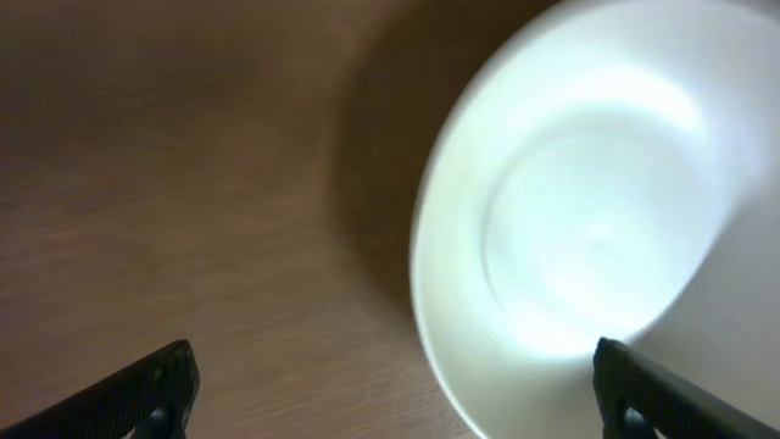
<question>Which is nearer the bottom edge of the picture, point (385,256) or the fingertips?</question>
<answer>The fingertips.</answer>
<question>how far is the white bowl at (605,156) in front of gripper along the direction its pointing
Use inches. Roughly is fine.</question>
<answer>5 in.</answer>
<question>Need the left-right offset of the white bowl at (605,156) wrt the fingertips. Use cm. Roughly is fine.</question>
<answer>11 cm to the right.</answer>
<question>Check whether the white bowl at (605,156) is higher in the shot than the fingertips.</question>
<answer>Yes.</answer>
